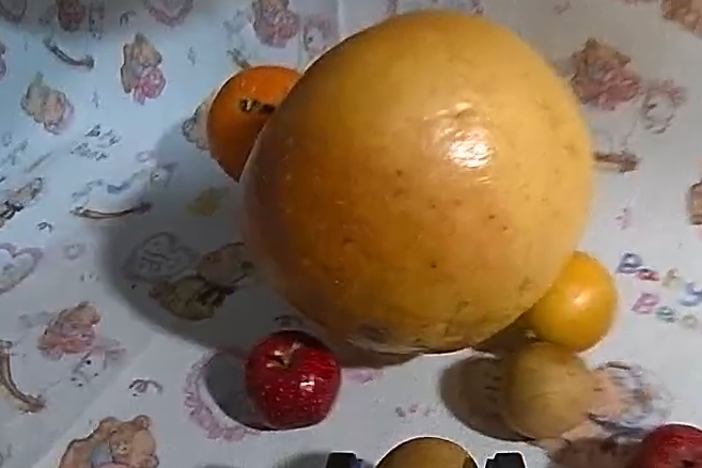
**Question:** For a narrow frame that holds only half the photo, left or right, which half should go in so the small yellow fruit @ <575, 312> is included?
**Answer:** right

**Question:** Would lifting the small yellow fruit @ <575, 312> straight up in the picture leave it on the left side of the image?
**Answer:** no

